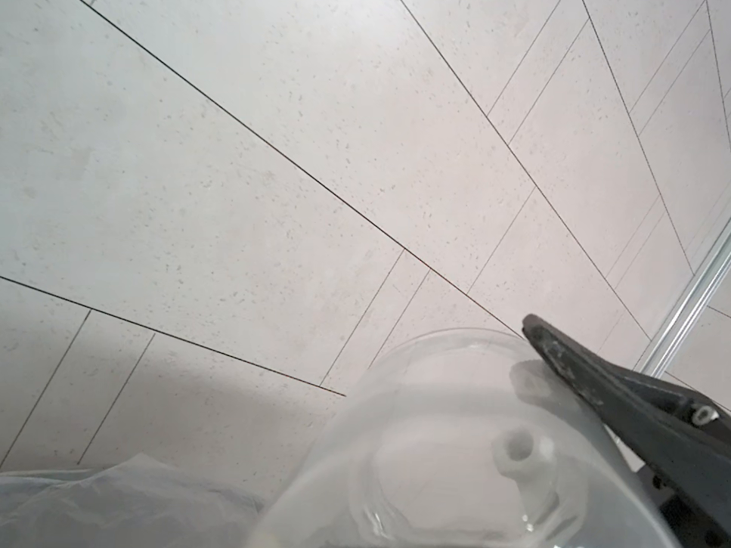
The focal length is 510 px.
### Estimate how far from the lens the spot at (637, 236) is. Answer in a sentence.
In camera coordinates, the spot at (637, 236) has a depth of 617 mm.

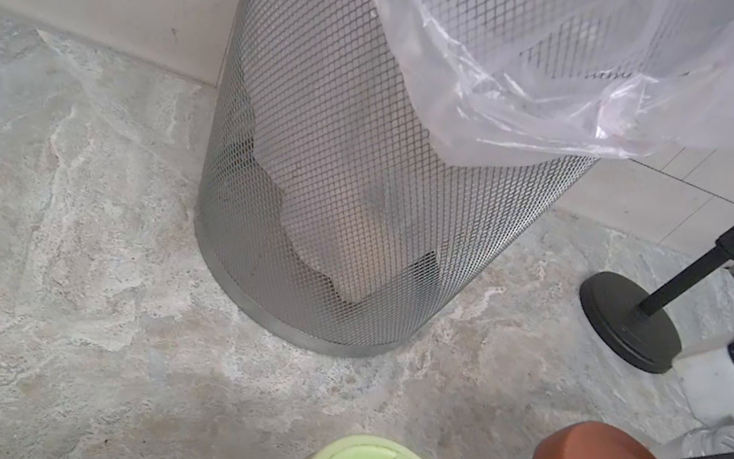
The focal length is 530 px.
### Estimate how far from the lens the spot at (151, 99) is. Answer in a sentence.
In camera coordinates, the spot at (151, 99) has a depth of 465 mm.

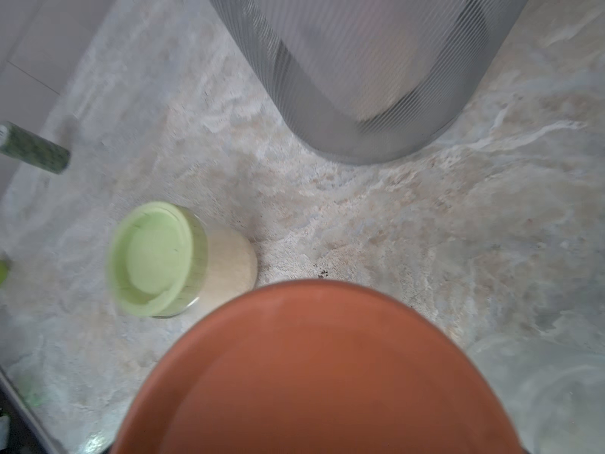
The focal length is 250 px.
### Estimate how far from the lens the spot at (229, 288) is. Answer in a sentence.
In camera coordinates, the spot at (229, 288) has a depth of 228 mm.

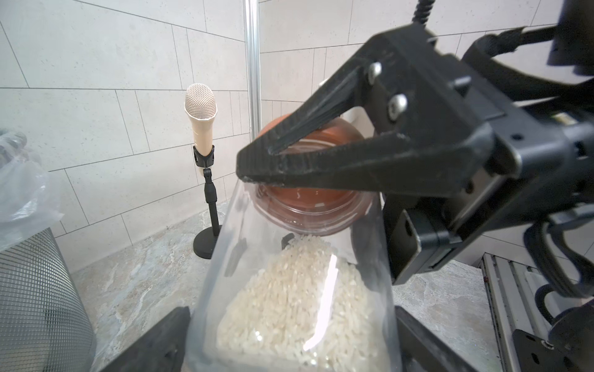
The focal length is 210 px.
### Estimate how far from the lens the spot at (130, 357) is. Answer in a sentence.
In camera coordinates, the spot at (130, 357) has a depth of 63 mm.

